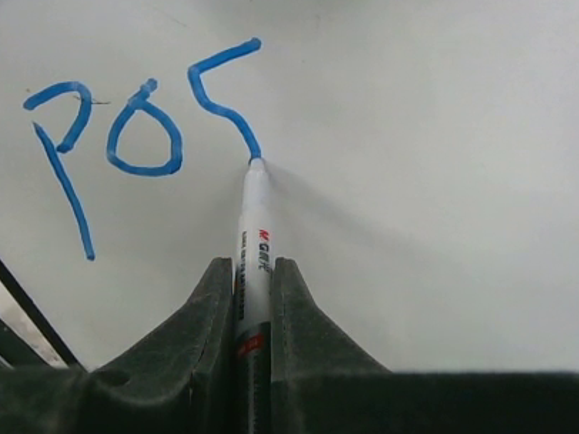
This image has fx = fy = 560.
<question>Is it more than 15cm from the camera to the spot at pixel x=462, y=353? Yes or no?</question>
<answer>yes</answer>
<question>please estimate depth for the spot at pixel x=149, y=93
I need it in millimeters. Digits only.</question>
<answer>169</answer>
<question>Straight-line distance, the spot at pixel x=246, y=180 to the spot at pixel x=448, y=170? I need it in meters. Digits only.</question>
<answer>0.07</answer>
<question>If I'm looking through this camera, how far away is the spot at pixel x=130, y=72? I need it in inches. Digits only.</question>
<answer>7</answer>
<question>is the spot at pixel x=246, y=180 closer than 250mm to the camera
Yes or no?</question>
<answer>yes</answer>
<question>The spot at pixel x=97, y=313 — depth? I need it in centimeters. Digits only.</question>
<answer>22</answer>
